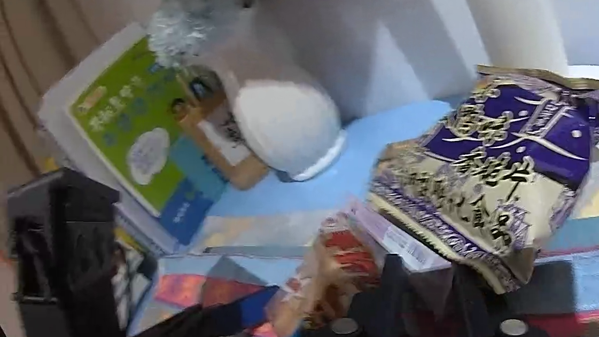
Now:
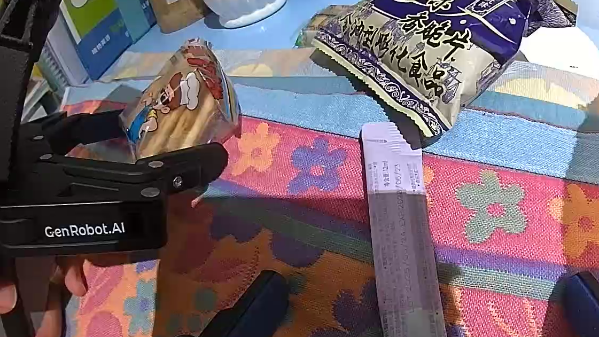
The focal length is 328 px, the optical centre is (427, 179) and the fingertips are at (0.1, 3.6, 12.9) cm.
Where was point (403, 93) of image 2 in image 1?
[467, 245]
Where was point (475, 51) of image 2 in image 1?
[540, 183]
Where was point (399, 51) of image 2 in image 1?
[457, 198]
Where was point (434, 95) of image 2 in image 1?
[503, 245]
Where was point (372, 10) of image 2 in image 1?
[424, 155]
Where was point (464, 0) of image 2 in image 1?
[518, 123]
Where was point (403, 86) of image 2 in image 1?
[467, 238]
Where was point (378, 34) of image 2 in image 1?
[433, 181]
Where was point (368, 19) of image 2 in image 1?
[422, 165]
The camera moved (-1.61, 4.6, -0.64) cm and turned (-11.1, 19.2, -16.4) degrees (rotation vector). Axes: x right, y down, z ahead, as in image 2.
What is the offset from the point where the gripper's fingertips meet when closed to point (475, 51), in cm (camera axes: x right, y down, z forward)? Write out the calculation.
Match in image 1: (540, 183)
Lens distortion: too large to triangulate
Depth ≈ 13.4 cm
Right of the camera ≈ 2.1 cm
Down from the camera ≈ -5.6 cm
Offset = (right, down, depth) - fingertips = (2.1, -5.6, 13.4) - (0.1, 3.6, 12.9) = (2.0, -9.2, 0.5) cm
Between the fingers? no
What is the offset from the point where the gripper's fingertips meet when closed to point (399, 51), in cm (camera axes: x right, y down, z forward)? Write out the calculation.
Match in image 1: (457, 198)
Lens distortion: too large to triangulate
Depth ≈ 14.5 cm
Right of the camera ≈ -1.3 cm
Down from the camera ≈ -6.0 cm
Offset = (right, down, depth) - fingertips = (-1.3, -6.0, 14.5) - (0.1, 3.6, 12.9) = (-1.4, -9.6, 1.6) cm
Between the fingers? no
